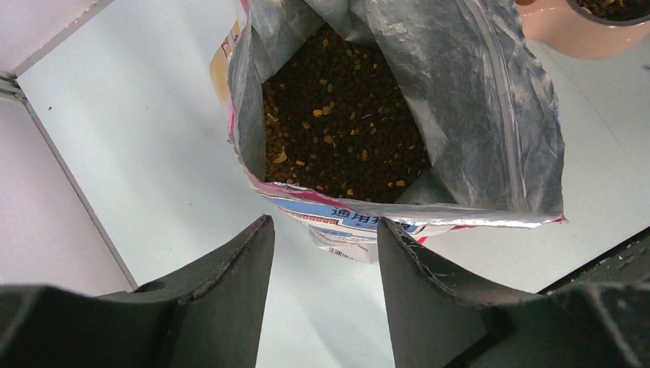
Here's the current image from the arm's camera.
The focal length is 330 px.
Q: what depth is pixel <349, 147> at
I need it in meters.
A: 0.382 m
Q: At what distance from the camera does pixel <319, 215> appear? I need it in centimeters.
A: 19.6 cm
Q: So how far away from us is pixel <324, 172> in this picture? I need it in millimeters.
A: 388 mm
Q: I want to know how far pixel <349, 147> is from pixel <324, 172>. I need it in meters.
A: 0.042 m
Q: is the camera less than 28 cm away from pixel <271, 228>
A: Yes
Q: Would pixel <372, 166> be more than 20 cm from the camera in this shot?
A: Yes
